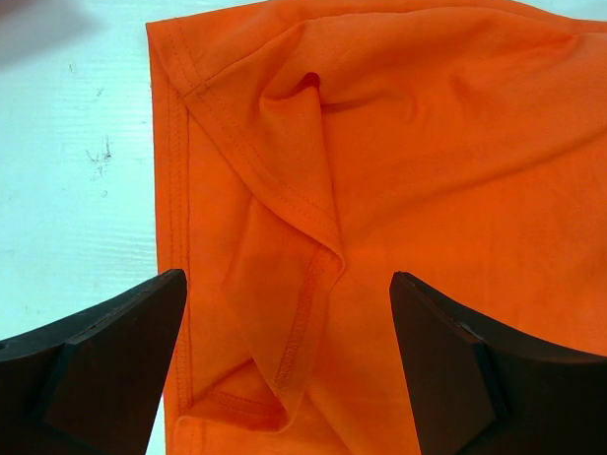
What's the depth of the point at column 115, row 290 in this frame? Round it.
The depth is 9 in.
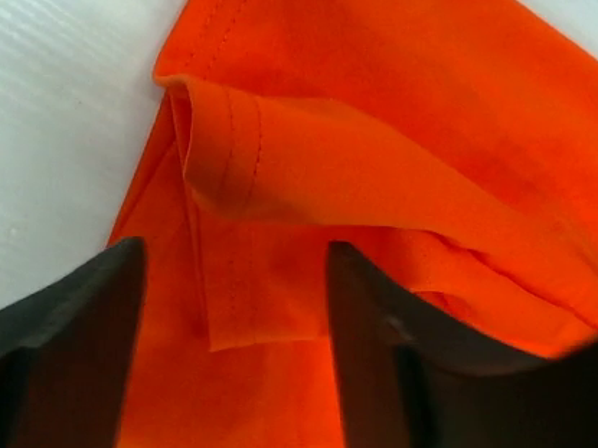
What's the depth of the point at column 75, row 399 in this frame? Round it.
The depth is 4 in.
